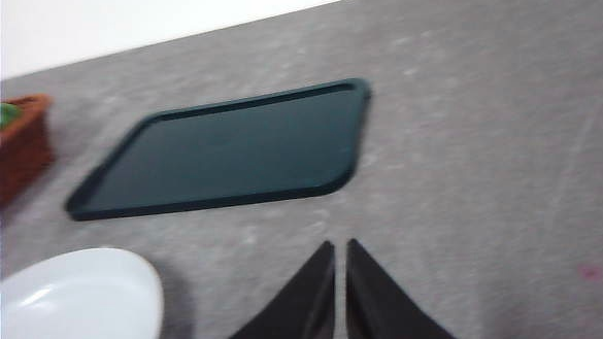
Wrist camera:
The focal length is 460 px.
remaining fingertip advance to the pale grey plate at 72,331 (m)? Round it. -> 0.12 metres.
remaining fingertip advance to the black tray at 232,150 (m)? Round it. -> 0.28 metres.
How much do the fingers need to go left or right to get in line with the pale grey plate at 72,331 (m)? Round it. -> Left: 0.17 metres.
Do I correct left or right to get aligned with the black tray at 232,150? -> Left.
In the camera's picture, would you move the gripper up or down to point at the pale grey plate at 72,331? -> Down.
